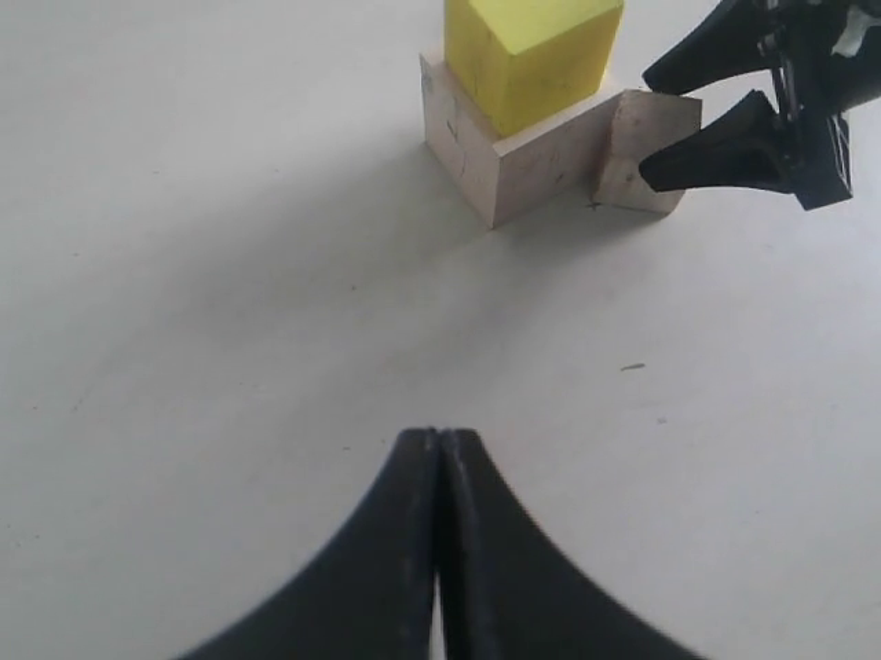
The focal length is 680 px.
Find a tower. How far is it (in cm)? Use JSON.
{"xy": [516, 98], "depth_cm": 32.3}
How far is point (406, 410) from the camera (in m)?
0.371
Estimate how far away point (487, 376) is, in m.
0.378
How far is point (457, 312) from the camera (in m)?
0.394
